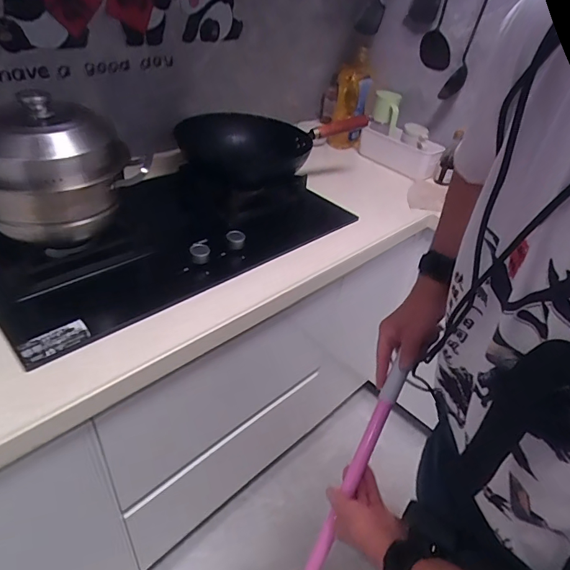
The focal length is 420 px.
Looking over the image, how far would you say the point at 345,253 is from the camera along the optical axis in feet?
3.05

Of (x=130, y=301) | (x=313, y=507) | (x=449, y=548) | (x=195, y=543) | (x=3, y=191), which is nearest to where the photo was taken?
(x=449, y=548)

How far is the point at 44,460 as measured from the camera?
60.6 centimetres

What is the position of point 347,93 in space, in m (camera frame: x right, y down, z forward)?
(0.188, -0.577, 1.264)

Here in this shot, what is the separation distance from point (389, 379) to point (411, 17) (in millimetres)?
1085

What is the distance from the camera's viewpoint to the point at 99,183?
67.4 centimetres

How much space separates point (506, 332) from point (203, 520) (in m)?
1.11

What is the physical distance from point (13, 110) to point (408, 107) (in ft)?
3.53

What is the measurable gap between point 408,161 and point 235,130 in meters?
0.55

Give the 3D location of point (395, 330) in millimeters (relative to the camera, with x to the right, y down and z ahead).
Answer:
(161, 66, 614)

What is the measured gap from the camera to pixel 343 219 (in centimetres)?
109.3

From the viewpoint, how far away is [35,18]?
80.8 centimetres

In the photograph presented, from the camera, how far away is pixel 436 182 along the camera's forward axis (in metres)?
1.29

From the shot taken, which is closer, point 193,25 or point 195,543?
point 193,25

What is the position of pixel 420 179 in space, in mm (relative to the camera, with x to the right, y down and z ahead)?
(411, -322, 1275)

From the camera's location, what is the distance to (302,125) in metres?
1.43

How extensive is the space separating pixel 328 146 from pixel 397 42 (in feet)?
1.18

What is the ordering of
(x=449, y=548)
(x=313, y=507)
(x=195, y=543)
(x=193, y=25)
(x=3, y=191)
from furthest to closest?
(x=313, y=507), (x=195, y=543), (x=193, y=25), (x=3, y=191), (x=449, y=548)

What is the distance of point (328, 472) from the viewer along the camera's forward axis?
1.37 m

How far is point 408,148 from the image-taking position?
128.7 cm

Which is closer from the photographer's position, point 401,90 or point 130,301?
point 130,301

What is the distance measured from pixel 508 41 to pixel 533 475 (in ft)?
3.90

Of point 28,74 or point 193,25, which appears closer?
point 28,74
